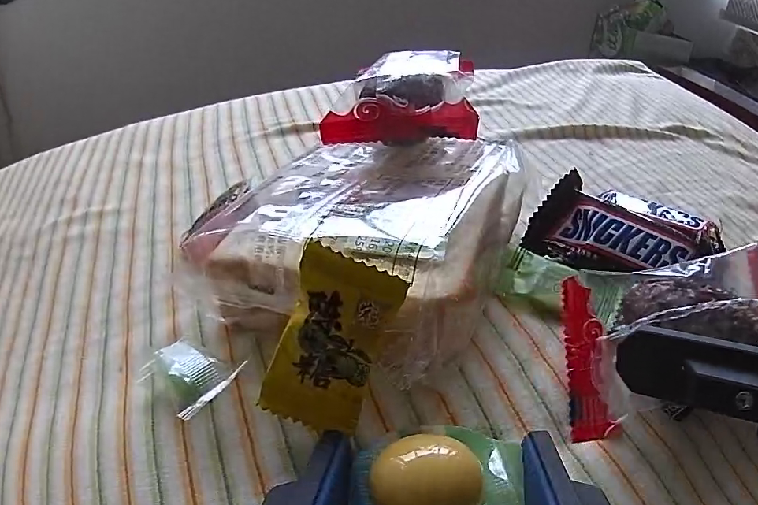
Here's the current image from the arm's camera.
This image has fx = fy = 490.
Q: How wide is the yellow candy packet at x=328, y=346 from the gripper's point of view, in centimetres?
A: 2.4 centimetres
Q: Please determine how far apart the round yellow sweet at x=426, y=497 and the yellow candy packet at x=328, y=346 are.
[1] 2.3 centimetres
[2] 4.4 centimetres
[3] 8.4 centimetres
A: 2
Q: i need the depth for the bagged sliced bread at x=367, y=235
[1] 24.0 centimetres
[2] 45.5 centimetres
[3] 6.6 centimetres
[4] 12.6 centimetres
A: 4
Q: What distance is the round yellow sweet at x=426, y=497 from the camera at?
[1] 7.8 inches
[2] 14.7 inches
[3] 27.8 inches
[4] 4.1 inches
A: 4
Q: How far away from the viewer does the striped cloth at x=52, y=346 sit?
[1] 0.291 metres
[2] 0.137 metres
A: 2
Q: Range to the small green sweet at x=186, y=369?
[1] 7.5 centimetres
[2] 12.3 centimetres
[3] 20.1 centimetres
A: 2
